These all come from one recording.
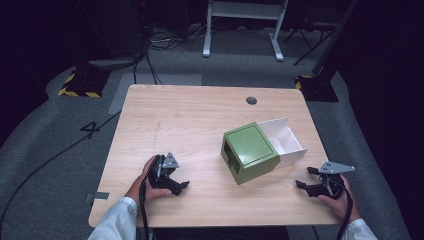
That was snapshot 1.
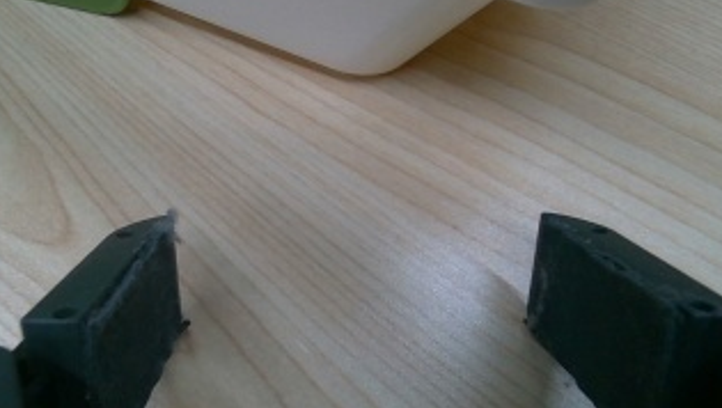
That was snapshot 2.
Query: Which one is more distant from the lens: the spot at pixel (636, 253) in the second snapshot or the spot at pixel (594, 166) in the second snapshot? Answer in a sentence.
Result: The spot at pixel (594, 166) in the second snapshot lies farther out.
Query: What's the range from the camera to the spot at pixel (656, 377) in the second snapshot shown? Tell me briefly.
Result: Looks like 2.6 inches.
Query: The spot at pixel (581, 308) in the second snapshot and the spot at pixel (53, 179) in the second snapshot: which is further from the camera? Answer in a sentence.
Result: The spot at pixel (53, 179) in the second snapshot is deeper.
